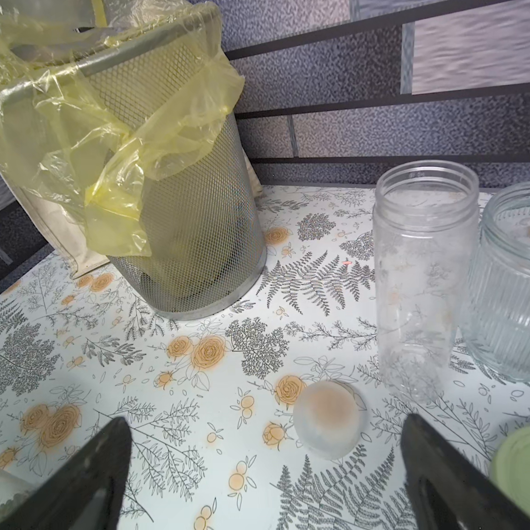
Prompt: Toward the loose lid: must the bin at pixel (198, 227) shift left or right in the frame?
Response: right

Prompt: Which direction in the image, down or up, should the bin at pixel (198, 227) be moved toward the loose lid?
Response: down

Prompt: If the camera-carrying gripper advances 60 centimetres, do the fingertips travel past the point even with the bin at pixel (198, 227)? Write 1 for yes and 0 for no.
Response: 1

